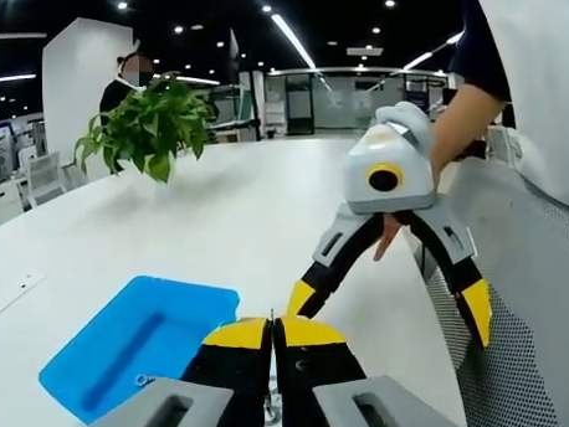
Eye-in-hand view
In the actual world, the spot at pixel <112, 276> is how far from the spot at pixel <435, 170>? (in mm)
448 millimetres
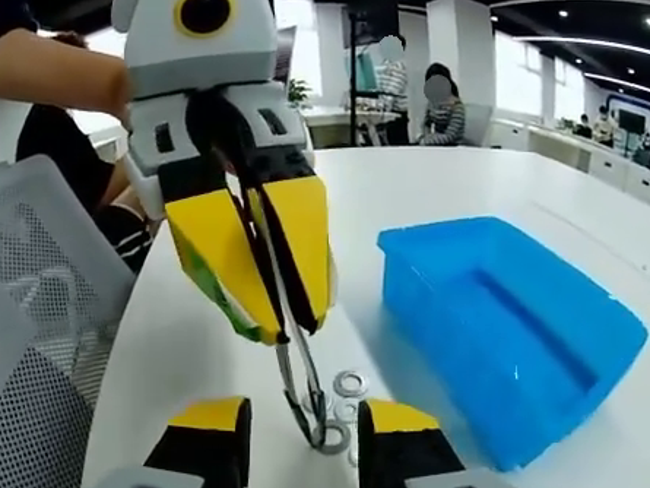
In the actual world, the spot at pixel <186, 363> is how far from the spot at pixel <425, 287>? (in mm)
151 millimetres
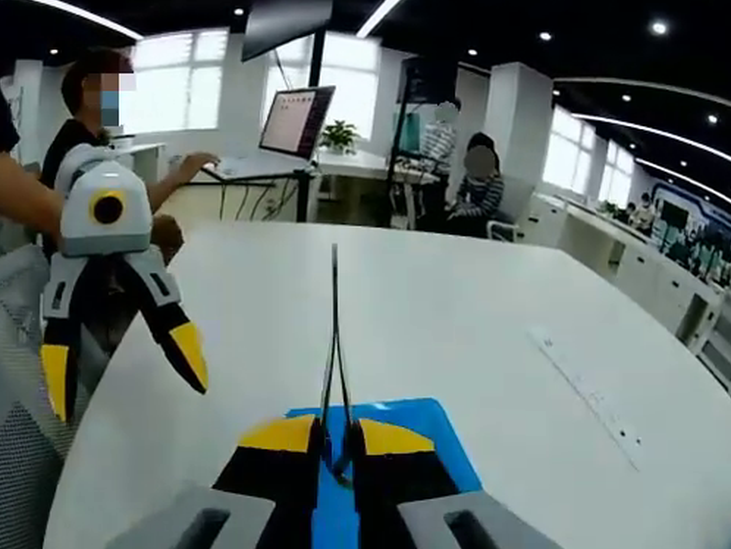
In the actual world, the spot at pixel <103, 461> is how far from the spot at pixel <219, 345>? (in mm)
188 millimetres
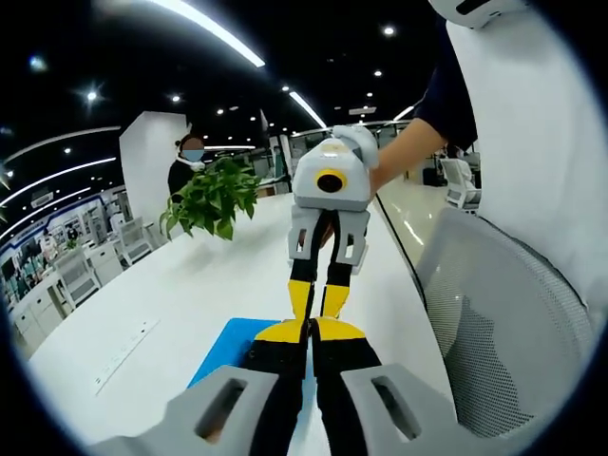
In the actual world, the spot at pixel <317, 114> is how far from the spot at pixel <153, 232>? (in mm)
4816 millimetres
